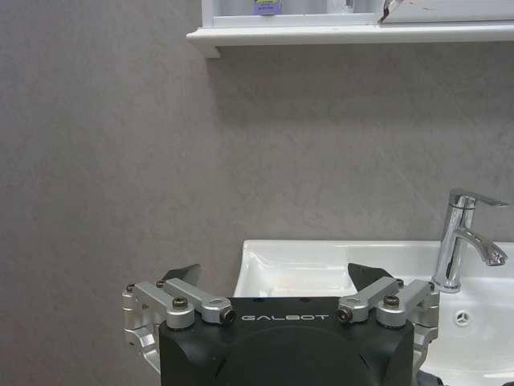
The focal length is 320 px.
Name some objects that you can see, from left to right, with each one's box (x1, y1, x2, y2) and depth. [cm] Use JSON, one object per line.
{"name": "white wall shelf", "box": [187, 0, 514, 58], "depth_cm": 47.7}
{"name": "white ceramic sink", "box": [235, 240, 514, 386], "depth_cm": 54.4}
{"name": "chrome faucet", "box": [432, 189, 509, 293], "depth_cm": 55.1}

